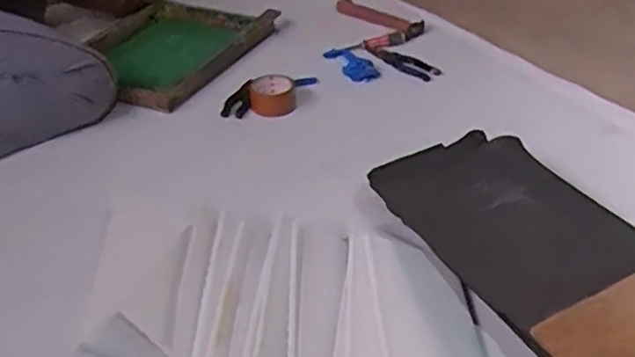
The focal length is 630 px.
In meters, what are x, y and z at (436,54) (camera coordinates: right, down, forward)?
(0.268, -0.278, 1.421)

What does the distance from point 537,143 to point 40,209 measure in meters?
0.90

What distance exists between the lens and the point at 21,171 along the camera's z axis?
117.0 centimetres

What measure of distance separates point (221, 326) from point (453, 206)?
394mm

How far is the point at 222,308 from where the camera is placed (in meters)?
0.71

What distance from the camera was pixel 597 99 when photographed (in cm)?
120.8

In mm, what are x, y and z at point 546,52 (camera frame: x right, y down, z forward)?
(525, -289, 1449)

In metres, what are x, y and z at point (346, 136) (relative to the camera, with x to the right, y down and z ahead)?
(0.057, -0.081, 1.223)

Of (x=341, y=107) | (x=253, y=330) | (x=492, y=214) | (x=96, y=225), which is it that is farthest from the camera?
(x=341, y=107)

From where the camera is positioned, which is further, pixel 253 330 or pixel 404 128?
pixel 404 128

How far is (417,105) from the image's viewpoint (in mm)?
1263

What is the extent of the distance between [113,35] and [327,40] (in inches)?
20.88

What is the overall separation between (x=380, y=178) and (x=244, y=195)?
0.32 m

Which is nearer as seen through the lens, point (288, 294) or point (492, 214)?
point (288, 294)

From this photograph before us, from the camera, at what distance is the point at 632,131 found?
1.13 m

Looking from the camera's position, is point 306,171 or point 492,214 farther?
point 306,171

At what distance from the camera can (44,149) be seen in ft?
3.88

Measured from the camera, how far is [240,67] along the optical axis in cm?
141.7

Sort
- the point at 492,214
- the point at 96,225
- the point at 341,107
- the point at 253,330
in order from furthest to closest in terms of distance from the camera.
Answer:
the point at 341,107 → the point at 96,225 → the point at 492,214 → the point at 253,330

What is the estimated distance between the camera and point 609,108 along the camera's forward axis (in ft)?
3.88

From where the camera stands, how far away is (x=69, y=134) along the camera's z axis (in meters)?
1.20

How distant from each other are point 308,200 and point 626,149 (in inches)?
22.24

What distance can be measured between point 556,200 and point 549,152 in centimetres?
27.2
